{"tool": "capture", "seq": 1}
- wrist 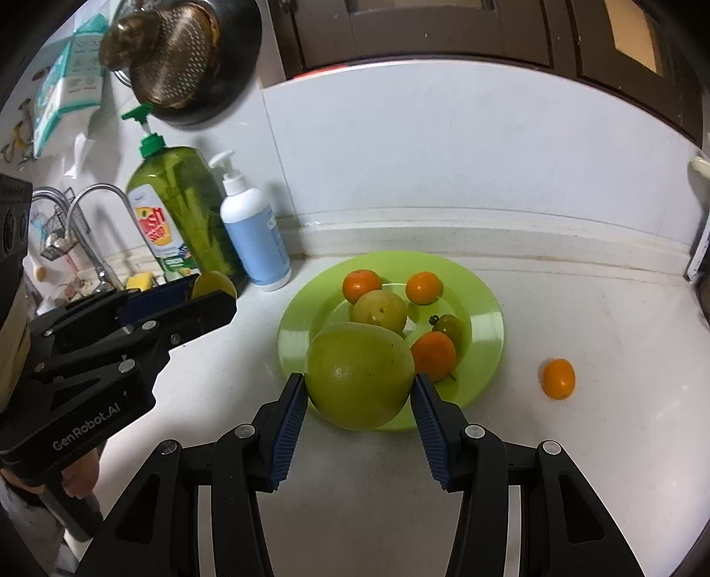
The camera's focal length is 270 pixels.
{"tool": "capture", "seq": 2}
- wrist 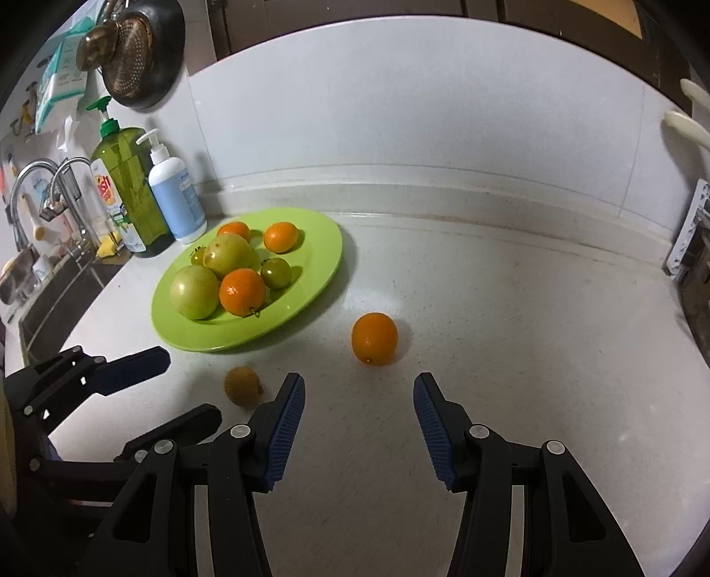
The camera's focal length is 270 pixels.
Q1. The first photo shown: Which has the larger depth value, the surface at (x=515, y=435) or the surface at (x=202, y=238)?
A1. The surface at (x=202, y=238) is the farther one.

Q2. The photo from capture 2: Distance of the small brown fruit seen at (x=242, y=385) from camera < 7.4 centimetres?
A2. No

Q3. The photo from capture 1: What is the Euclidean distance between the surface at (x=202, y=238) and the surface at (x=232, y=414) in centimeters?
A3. Looks like 20.2 centimetres.

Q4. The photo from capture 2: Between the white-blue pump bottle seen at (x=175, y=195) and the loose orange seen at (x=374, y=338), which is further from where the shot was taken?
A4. The white-blue pump bottle is further.

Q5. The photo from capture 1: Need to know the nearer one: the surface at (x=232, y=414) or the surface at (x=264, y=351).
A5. The surface at (x=232, y=414) is nearer the lens.

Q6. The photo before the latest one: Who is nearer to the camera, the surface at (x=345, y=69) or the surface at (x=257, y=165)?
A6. I'd say the surface at (x=345, y=69).

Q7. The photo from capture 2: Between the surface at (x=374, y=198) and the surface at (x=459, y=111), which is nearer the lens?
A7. That would be the surface at (x=459, y=111).

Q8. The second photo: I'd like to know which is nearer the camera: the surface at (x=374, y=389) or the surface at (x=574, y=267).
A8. the surface at (x=374, y=389)

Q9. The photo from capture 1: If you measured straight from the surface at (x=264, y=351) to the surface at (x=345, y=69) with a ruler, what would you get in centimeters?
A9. Estimated: 32.1 centimetres.

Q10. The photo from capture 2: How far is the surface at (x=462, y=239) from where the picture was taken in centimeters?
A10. Looks like 28.0 centimetres.

